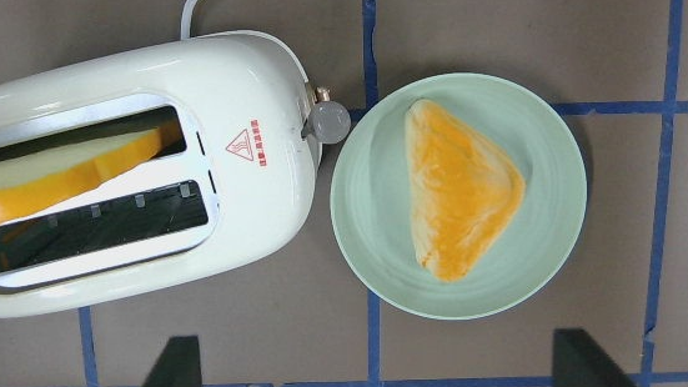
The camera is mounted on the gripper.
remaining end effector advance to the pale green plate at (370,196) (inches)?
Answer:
12.2
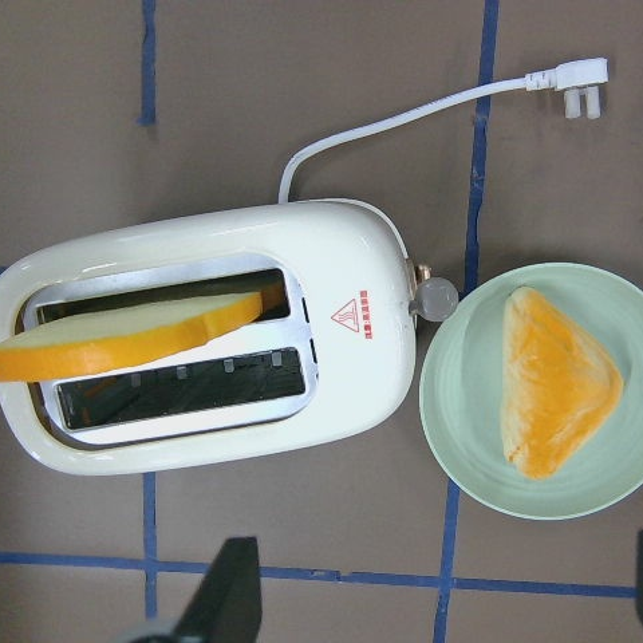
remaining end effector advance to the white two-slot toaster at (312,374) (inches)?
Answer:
6.7
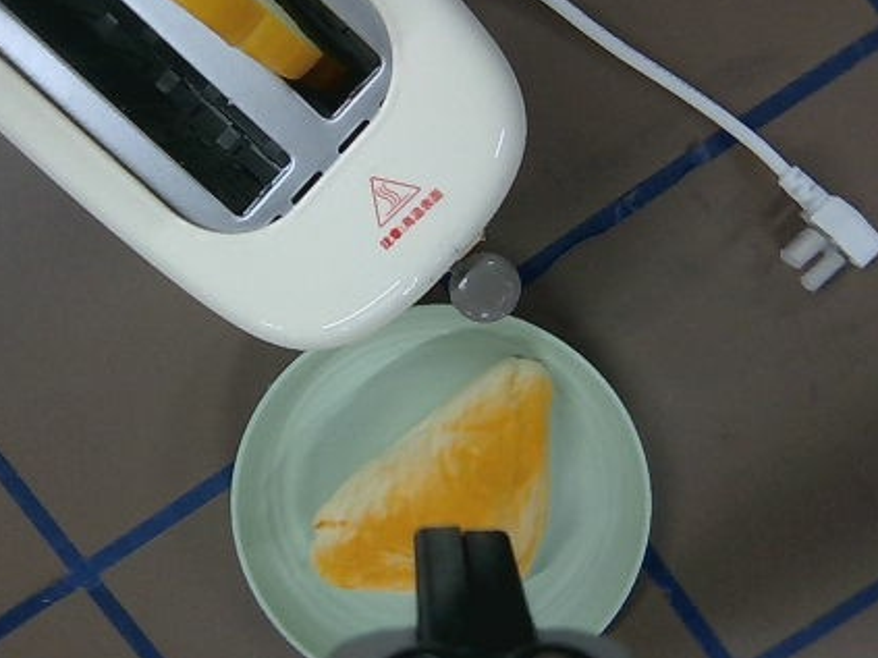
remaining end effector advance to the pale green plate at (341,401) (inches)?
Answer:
12.0
